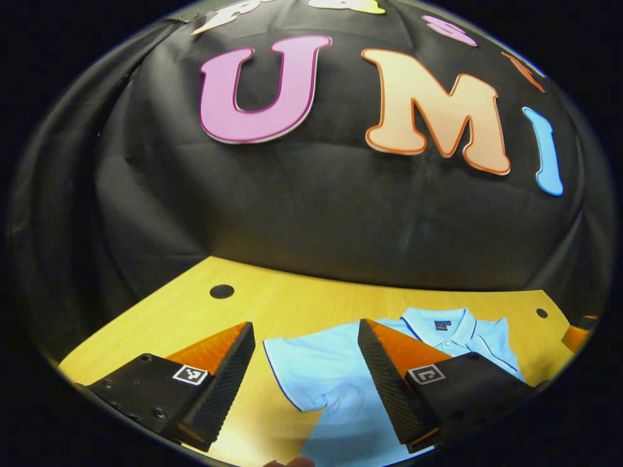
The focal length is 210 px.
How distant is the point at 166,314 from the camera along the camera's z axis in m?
0.275

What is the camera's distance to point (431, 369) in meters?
0.060

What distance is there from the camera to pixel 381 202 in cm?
35.7

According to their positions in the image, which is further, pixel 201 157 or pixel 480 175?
pixel 201 157

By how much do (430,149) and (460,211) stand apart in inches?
5.69

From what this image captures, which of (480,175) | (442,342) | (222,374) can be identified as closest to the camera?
(222,374)

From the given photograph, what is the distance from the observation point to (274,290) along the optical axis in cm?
39.2

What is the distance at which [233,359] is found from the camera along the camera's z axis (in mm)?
88

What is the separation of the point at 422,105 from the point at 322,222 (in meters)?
0.330

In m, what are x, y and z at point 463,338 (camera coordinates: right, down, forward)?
(0.256, 0.198, 0.235)

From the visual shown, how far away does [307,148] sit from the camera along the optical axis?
0.343 m

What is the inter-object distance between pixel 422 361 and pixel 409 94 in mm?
432

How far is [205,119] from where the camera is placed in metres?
0.343

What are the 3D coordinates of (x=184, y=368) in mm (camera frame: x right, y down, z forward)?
(-56, 68, 60)

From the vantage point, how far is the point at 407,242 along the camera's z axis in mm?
375

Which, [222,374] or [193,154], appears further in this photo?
[193,154]

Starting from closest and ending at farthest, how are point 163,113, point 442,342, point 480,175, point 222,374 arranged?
point 222,374
point 442,342
point 480,175
point 163,113

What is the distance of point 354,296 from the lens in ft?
1.257

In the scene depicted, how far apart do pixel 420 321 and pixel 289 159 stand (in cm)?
40.1

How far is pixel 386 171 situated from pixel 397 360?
1.090ft

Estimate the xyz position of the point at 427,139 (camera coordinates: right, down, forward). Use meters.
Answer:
(0.207, -0.192, 0.293)

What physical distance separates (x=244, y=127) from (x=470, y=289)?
639 mm
